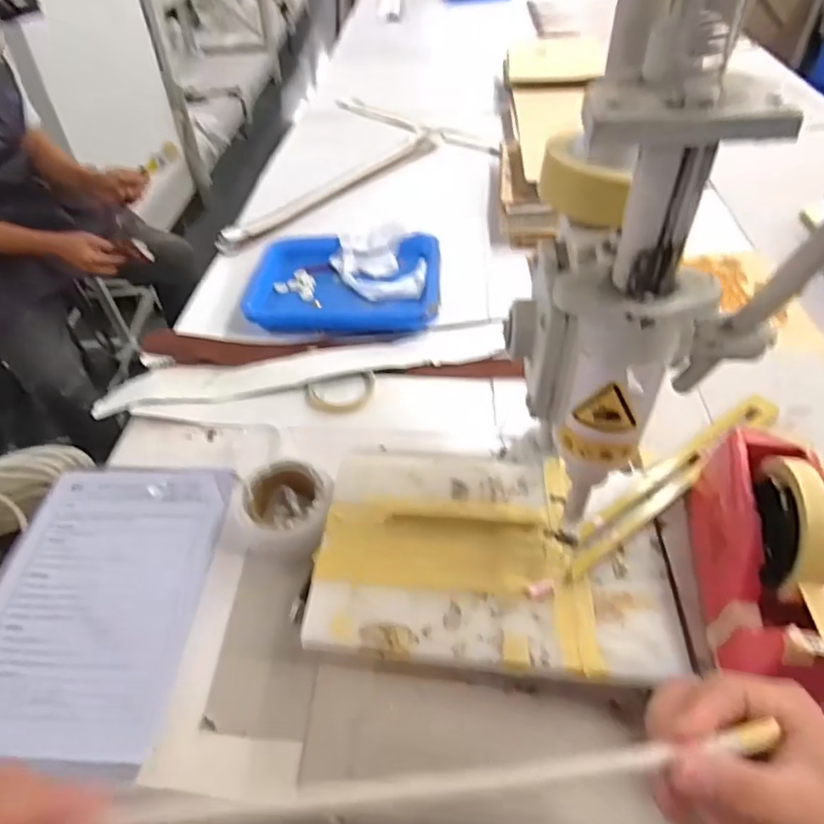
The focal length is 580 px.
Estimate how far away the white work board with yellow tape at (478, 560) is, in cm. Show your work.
Endpoints: (303, 610), (686, 647)
Physical size ≈ 34.8 cm
Apparent size = √((686 − 303)² + (647 − 610)²) = 385 px
Depth = focal length × physical size / apparent size = 580 × 34.8 / 385 = 52.4 cm
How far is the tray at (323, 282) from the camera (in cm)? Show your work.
Endpoints: (244, 288), (440, 285)
Physical size ≈ 30.2 cm
Apparent size = √((440 − 244)² + (288 − 285)²) = 196 px
Depth = focal length × physical size / apparent size = 580 × 30.2 / 196 = 89.4 cm
